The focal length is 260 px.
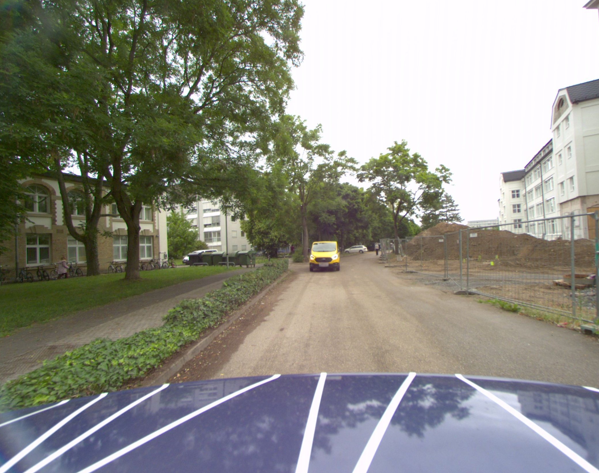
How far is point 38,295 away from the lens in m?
10.8

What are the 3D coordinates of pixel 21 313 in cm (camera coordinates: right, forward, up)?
(-727, 767, -205)

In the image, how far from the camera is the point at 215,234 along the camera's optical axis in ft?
185

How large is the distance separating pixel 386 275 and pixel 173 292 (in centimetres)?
1047

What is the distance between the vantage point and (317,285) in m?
11.4

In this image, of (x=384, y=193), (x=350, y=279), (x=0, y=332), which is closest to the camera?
(x=0, y=332)

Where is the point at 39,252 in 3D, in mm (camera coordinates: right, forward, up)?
(-17944, 20218, -1167)

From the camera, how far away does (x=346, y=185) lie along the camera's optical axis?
39423 mm

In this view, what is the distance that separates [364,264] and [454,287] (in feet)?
46.0

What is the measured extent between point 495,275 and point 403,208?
1535 cm

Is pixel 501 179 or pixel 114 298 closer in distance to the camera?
pixel 114 298

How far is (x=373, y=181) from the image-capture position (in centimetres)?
2760

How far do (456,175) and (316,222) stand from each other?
1555cm

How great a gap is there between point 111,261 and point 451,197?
8199cm

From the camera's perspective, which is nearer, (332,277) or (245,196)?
(245,196)

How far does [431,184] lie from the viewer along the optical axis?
21.3 m

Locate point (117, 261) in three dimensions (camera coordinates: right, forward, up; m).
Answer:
(-15.44, 24.19, -2.17)

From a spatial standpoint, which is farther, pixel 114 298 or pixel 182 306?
pixel 114 298

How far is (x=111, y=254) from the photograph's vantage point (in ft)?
77.4

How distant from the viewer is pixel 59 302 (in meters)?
9.27

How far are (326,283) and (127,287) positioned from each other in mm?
8362

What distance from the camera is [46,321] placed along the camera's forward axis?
22.4 feet

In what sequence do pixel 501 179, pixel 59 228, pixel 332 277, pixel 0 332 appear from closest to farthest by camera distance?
pixel 0 332
pixel 332 277
pixel 59 228
pixel 501 179
